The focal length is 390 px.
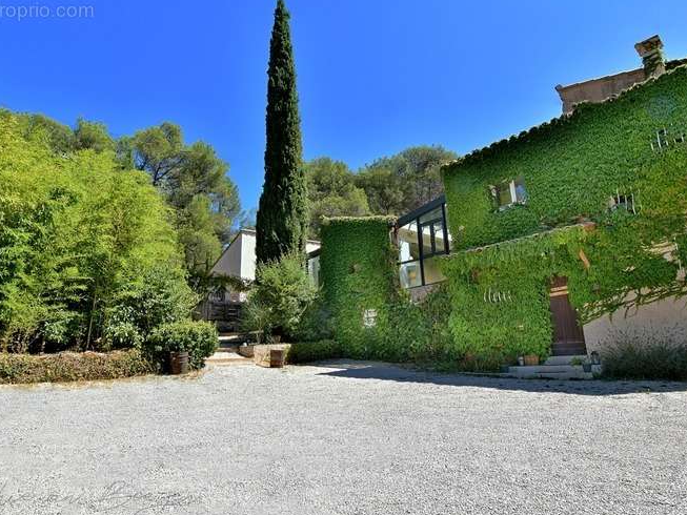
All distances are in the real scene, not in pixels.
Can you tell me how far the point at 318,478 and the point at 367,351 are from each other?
34.3 feet

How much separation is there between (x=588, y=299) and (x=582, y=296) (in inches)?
5.1

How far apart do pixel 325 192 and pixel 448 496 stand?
2674 cm

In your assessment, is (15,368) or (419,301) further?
(419,301)

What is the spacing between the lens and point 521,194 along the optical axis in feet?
37.4

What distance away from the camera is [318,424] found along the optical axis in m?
4.98

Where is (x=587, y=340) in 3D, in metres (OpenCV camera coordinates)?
(5.69, 1.93, 9.40)

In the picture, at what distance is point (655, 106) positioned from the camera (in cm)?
916

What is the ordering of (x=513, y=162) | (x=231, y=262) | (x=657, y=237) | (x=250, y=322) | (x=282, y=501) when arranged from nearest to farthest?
(x=282, y=501) → (x=657, y=237) → (x=513, y=162) → (x=250, y=322) → (x=231, y=262)

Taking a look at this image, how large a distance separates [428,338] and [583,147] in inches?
257

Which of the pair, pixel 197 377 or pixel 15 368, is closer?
pixel 15 368

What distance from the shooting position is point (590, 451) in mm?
3710

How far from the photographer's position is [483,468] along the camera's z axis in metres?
3.36

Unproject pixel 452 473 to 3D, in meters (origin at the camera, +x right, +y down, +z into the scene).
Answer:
(0.89, 1.76, 3.26)

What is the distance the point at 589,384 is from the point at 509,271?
3475 millimetres

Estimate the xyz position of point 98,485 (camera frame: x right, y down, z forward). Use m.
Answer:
(-2.00, 1.85, 3.15)

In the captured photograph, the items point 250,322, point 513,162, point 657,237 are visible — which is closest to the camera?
point 657,237

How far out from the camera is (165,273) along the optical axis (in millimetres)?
10425

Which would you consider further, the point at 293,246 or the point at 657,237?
the point at 293,246

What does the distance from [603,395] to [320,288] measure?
31.7ft

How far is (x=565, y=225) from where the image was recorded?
10029 mm

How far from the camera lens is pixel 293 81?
16.5 meters

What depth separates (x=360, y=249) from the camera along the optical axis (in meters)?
14.3
